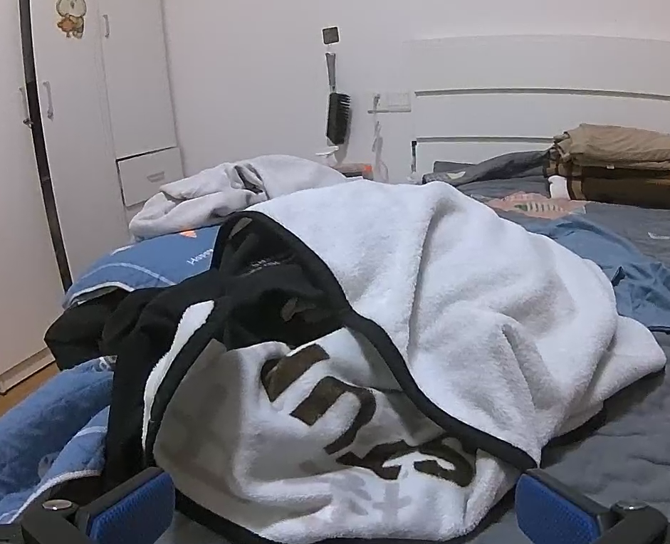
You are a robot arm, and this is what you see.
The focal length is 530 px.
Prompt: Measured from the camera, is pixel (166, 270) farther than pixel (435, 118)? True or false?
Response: false

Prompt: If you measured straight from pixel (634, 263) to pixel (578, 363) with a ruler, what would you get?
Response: roughly 38.8 centimeters

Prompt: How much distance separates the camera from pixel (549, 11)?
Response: roughly 151.6 centimeters

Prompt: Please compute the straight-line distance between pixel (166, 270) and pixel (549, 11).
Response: roughly 146.6 centimeters

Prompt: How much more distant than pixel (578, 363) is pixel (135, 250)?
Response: roughly 54.5 centimeters

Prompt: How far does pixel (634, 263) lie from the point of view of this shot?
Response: roughly 67.7 centimeters

